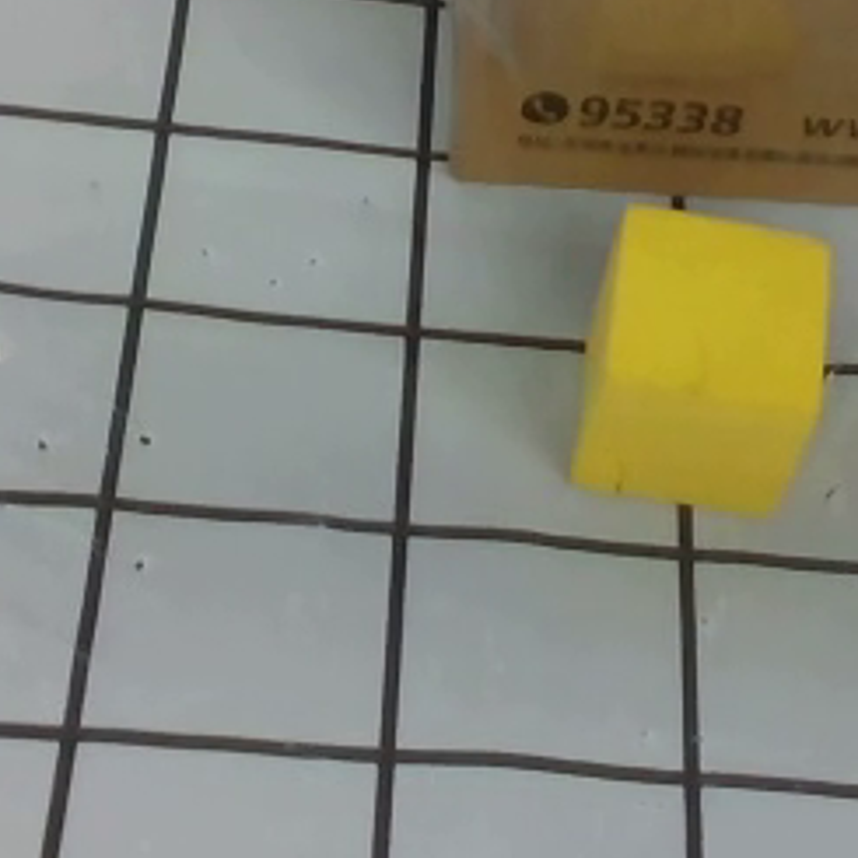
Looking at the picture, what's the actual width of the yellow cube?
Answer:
3.9 cm.
